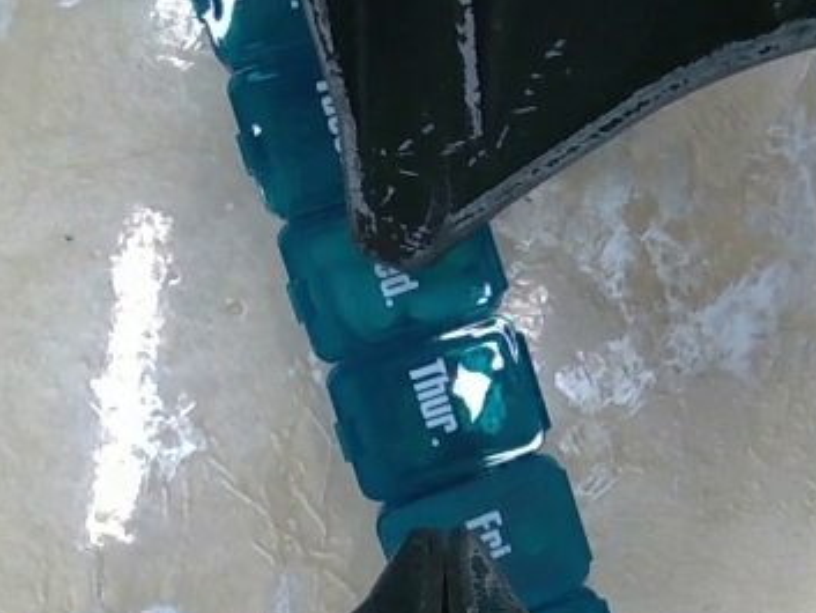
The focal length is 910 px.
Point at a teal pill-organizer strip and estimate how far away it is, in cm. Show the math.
Pixel: (433, 385)
Edge pixels: (296, 312), (493, 245)
Apparent size = √((493 − 296)² + (312 − 245)²) = 208 px
Real size ≈ 4.0 cm
Distance = focal length × real size / apparent size = 910 × 4.0 / 208 = 17.5 cm
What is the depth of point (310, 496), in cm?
20.2
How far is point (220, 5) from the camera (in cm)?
16.6
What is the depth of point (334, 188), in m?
0.17
